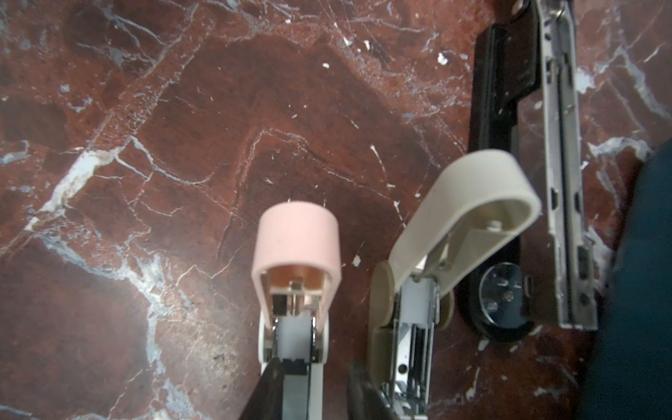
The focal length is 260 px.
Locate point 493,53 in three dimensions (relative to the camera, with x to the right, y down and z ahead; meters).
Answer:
(0.081, -0.076, 0.149)

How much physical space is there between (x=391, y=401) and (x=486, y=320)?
0.189 ft

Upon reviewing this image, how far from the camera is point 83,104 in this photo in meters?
0.12

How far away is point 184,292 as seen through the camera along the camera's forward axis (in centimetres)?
11.7

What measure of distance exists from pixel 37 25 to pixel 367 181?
18.5 centimetres

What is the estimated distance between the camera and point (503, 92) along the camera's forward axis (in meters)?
0.14

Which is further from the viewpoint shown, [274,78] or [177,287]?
[274,78]

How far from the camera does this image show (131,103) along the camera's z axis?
0.411ft

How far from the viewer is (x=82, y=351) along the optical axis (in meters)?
0.11

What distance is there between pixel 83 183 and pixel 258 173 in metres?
0.08

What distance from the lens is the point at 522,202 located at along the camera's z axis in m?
0.07

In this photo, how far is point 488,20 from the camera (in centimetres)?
16.3

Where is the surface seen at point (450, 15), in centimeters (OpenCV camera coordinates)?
(6.4, -10.2, 15.9)

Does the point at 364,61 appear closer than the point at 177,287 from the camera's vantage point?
No

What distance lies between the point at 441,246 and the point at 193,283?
0.359 feet

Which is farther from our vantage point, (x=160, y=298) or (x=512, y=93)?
(x=512, y=93)

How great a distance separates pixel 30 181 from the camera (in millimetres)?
113
